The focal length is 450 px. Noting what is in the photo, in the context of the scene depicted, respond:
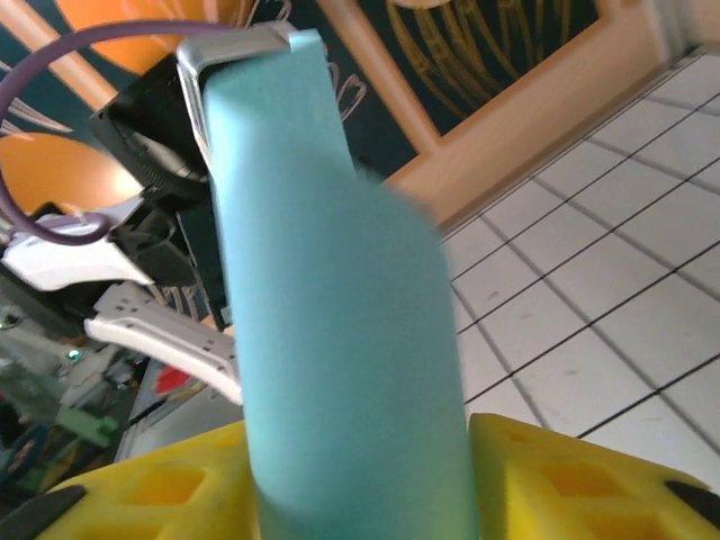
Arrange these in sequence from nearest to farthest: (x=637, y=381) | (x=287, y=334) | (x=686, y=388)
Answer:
1. (x=287, y=334)
2. (x=686, y=388)
3. (x=637, y=381)

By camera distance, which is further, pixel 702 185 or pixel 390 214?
pixel 702 185

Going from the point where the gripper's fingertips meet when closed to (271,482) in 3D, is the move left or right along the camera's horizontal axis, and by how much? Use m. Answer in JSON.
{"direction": "left", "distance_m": 0.017}

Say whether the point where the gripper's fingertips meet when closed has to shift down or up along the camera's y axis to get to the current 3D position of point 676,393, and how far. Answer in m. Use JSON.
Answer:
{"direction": "down", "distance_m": 0.068}

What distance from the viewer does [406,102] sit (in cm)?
71.7

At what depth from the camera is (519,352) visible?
508mm

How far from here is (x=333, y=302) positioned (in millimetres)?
74

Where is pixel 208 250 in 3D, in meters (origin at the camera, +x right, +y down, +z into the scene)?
(-0.069, -0.011, 0.202)

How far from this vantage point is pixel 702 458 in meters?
0.342

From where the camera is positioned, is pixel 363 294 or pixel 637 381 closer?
pixel 363 294

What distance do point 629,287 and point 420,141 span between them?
0.411 metres

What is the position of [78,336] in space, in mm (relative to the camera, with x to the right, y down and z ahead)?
(-308, 68, 483)

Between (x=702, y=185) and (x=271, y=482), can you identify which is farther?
(x=702, y=185)

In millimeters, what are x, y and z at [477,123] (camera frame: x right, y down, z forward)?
(200, -257, 751)

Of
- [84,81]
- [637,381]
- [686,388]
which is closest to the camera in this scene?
[686,388]

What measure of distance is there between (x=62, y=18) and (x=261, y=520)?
75.1 cm

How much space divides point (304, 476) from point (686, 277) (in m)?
0.507

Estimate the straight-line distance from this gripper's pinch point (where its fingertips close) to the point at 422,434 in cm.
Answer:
2.0

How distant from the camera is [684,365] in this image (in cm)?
39.3

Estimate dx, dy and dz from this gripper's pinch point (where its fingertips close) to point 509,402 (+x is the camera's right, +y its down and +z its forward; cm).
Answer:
(15.8, 10.2, 38.2)

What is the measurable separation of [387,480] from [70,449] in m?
3.563

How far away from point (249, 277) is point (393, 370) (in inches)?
1.17

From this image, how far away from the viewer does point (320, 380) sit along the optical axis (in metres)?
0.073

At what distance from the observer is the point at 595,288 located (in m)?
0.503

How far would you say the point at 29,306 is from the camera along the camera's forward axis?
17.64 inches

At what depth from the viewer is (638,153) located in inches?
23.76

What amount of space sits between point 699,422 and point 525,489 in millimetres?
399
